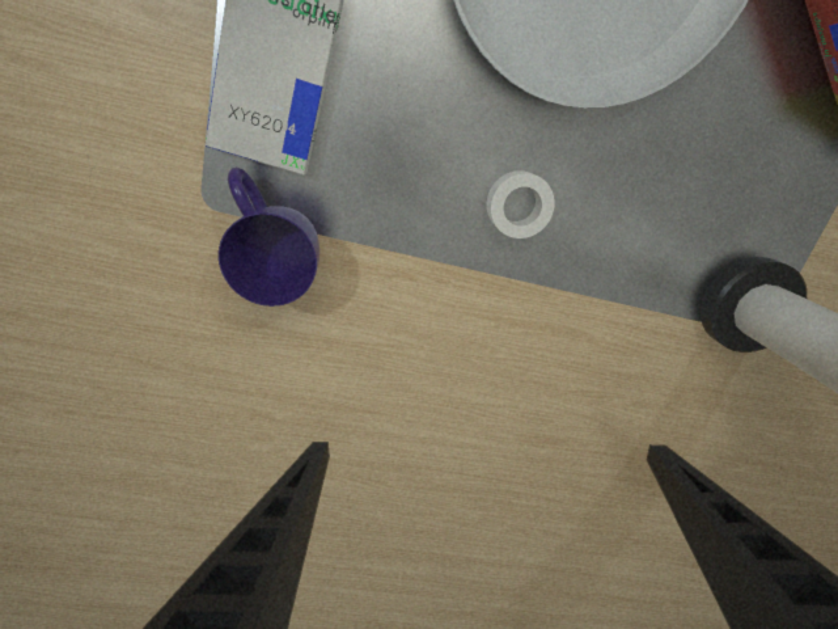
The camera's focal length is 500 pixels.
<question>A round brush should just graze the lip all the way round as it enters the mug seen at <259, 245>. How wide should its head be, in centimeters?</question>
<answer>6.9</answer>
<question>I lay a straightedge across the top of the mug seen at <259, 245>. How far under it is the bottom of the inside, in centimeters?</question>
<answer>5.3</answer>
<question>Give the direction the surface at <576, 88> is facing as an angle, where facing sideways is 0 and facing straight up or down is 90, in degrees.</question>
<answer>59</answer>
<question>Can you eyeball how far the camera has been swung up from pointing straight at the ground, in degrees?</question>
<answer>23</answer>
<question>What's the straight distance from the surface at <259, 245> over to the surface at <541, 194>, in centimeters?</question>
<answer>23.6</answer>
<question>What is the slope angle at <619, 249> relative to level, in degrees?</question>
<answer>0</answer>
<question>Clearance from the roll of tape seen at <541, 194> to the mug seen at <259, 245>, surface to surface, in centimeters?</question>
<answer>14.2</answer>
